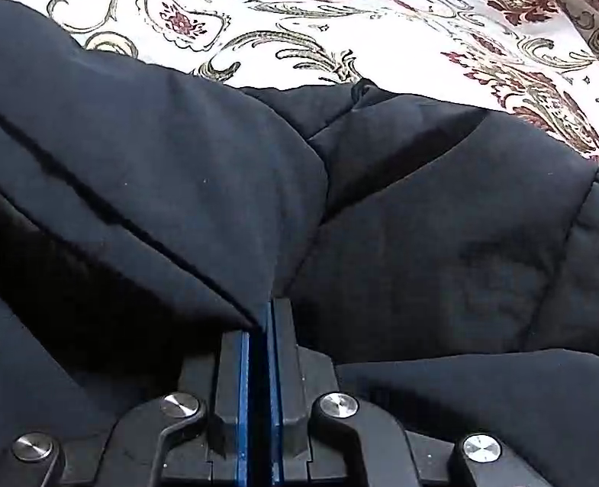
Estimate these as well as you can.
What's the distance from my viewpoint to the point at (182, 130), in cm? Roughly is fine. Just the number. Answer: 13
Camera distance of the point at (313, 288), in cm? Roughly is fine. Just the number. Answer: 12
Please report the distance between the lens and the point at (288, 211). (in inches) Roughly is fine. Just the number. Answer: 5
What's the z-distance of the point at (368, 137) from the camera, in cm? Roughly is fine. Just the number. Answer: 14
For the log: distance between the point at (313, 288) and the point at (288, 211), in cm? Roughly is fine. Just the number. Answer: 2
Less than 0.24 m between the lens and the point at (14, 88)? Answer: Yes.
